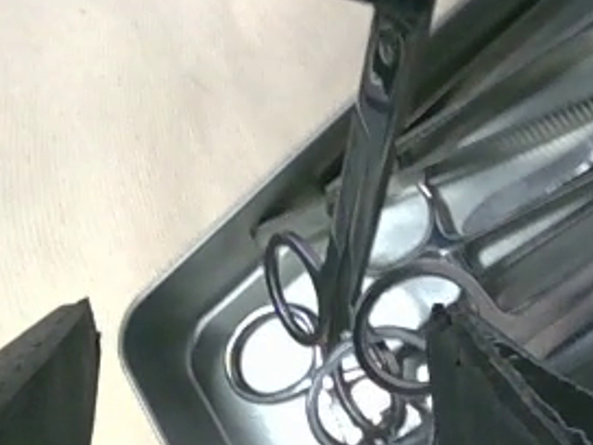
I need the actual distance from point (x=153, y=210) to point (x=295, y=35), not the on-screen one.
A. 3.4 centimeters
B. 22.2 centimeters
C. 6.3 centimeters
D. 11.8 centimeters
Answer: C
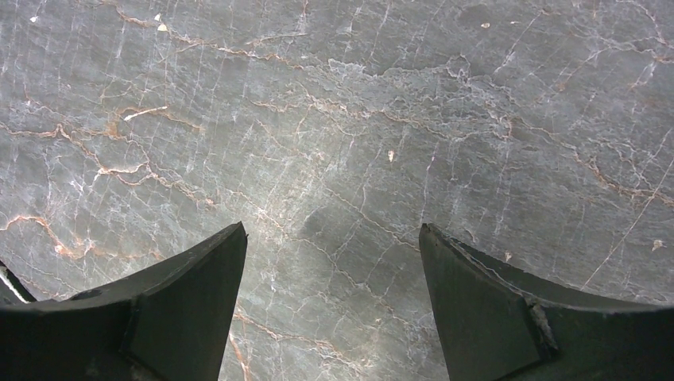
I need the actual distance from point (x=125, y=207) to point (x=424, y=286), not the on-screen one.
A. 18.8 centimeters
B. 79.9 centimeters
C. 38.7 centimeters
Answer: A
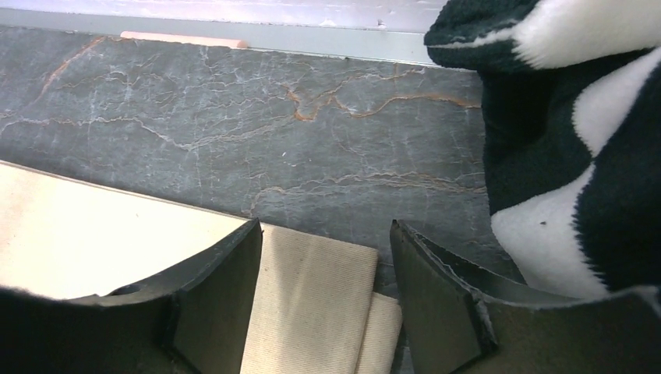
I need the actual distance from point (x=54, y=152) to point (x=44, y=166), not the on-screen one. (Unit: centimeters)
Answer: 1.4 centimeters.
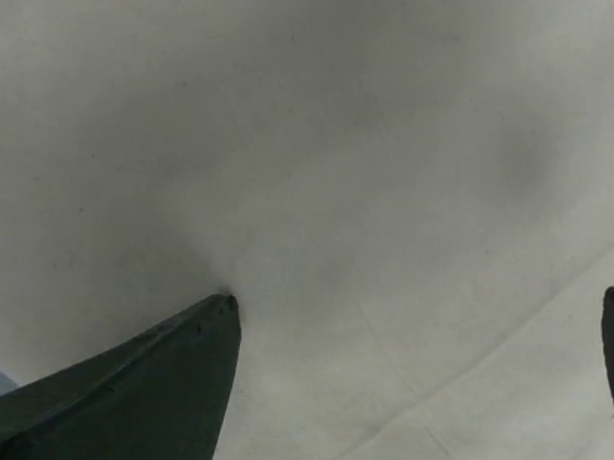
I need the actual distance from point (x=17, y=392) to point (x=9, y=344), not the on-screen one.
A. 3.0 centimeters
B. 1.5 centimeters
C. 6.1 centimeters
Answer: C
